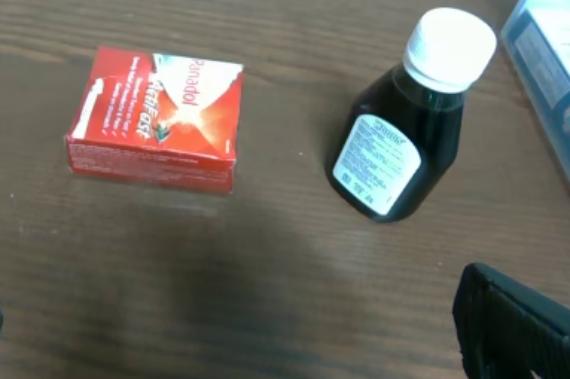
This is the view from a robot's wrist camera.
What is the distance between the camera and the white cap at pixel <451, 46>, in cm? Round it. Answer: Roughly 18 cm.
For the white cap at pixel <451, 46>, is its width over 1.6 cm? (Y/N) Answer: Y
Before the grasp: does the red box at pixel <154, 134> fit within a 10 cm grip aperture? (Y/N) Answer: Y
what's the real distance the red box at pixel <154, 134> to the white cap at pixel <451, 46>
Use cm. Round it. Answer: roughly 14 cm
